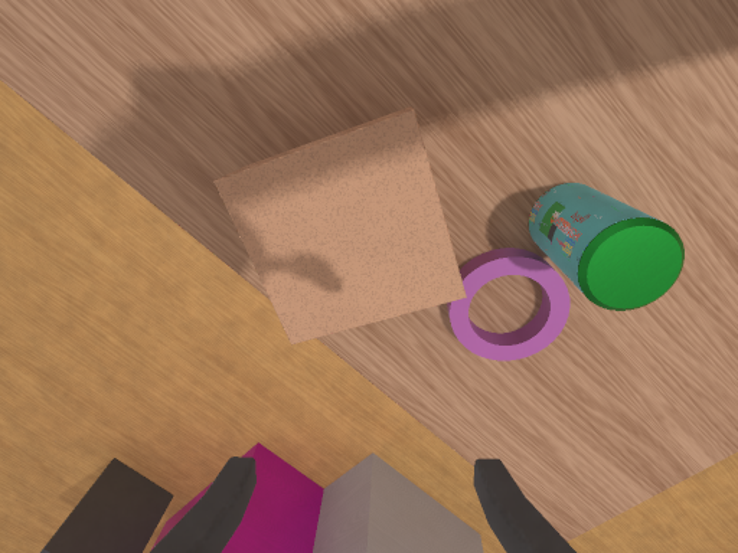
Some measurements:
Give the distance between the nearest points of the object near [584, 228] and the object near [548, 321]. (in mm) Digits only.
8

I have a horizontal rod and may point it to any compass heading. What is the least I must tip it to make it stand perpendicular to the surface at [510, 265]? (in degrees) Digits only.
89

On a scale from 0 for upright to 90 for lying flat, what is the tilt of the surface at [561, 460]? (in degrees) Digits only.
90

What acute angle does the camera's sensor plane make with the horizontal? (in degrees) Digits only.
24

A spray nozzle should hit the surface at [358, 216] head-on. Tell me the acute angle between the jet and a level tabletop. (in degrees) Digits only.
90

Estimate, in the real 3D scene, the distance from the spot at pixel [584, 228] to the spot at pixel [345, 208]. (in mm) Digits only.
169

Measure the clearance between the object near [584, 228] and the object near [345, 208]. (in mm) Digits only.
72

